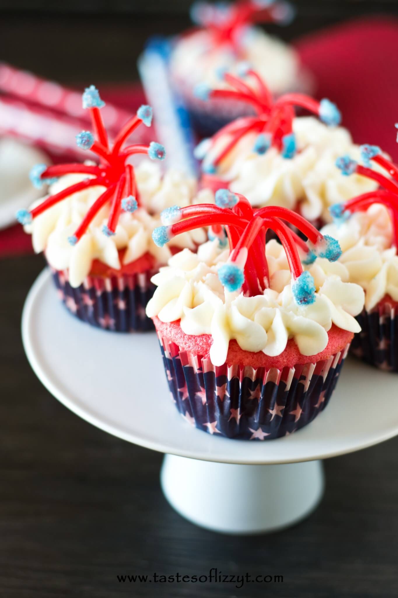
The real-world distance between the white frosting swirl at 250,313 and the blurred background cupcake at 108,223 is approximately 0.07 meters.
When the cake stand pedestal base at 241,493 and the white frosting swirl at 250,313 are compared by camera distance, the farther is the cake stand pedestal base.
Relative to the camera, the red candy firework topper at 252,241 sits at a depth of 0.35 meters.
